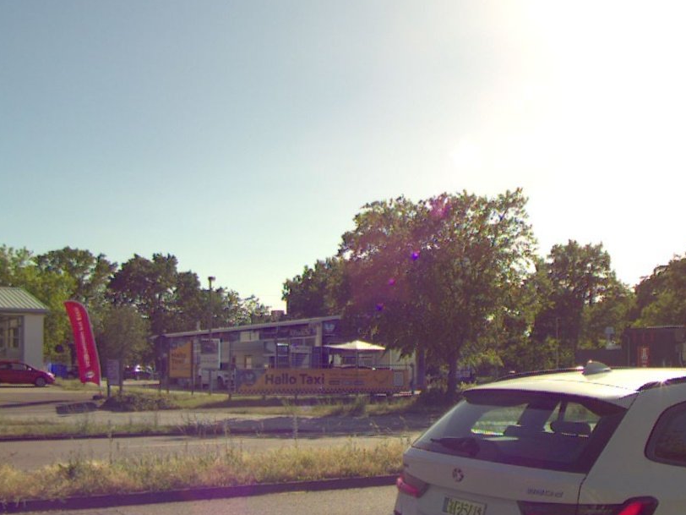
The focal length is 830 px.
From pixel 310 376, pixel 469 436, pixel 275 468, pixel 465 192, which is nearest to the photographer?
pixel 469 436

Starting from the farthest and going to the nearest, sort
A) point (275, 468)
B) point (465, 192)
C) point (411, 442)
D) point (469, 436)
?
point (465, 192) → point (275, 468) → point (411, 442) → point (469, 436)

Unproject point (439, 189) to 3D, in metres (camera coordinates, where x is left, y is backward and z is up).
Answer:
(-3.82, -33.36, 2.53)

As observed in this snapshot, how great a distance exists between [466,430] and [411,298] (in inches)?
1183

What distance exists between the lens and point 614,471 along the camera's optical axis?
3.36m

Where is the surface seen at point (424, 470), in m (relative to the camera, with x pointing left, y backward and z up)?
(-0.40, -3.95, -0.99)

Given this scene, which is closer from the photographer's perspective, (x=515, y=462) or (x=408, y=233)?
(x=515, y=462)

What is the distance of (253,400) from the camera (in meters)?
32.0

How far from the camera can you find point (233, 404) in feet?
97.1

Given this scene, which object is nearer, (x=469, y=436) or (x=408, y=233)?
(x=469, y=436)

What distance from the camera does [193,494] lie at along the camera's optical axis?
8.65 metres

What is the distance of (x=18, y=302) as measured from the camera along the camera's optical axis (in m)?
54.1

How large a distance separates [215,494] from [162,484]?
57cm

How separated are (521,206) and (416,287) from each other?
207 inches

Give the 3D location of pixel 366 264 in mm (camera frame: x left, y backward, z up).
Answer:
(-933, -33580, -278)

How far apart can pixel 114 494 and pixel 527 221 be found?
87.3 ft

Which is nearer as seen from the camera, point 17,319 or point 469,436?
point 469,436

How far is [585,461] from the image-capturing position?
323 centimetres

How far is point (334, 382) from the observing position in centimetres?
3586

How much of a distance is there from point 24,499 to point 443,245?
25472mm

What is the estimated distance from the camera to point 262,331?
52.0 metres

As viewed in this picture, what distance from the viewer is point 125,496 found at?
831cm

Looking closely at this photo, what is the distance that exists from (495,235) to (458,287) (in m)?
4.11
